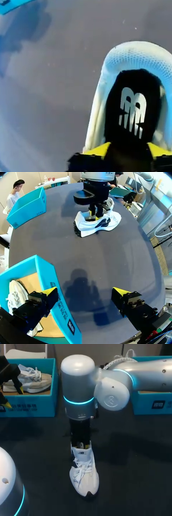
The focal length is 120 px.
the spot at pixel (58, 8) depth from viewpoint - 21.6 centimeters
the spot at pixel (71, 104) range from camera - 19.6 centimeters
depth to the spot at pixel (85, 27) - 19.1 centimeters
